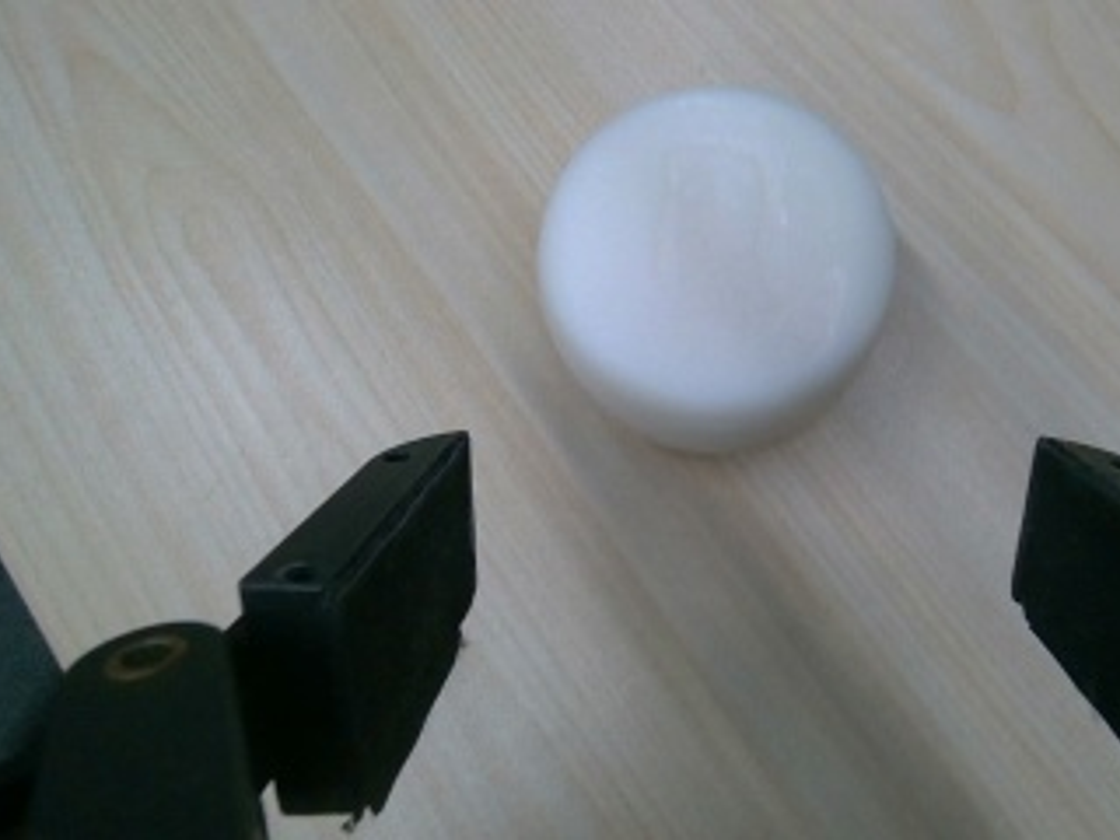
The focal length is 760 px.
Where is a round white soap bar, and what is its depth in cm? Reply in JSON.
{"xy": [715, 243], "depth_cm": 13.0}
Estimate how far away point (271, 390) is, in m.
0.165
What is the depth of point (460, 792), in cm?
15.1
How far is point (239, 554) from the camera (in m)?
0.160
